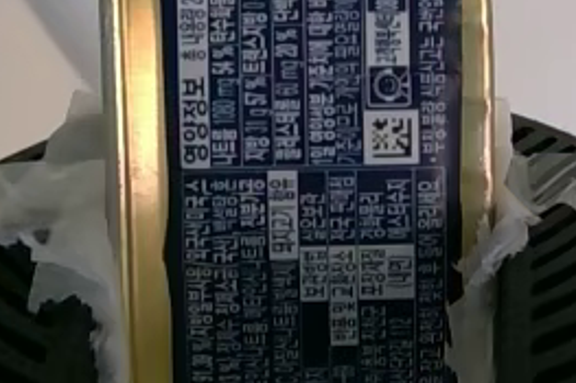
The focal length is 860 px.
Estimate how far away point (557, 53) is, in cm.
63.7
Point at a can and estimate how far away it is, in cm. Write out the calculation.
Position in the image: (301, 27)
Edge pixels: (109, 213), (492, 201)
Size in pixels = √((492 - 109)² + (213 - 201)²) = 383 px
Actual size ≈ 4.4 cm
Depth = focal length × actual size / size in pixels = 860 × 4.4 / 383 = 9.9 cm
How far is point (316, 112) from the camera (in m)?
0.099
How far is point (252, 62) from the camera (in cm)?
9.9
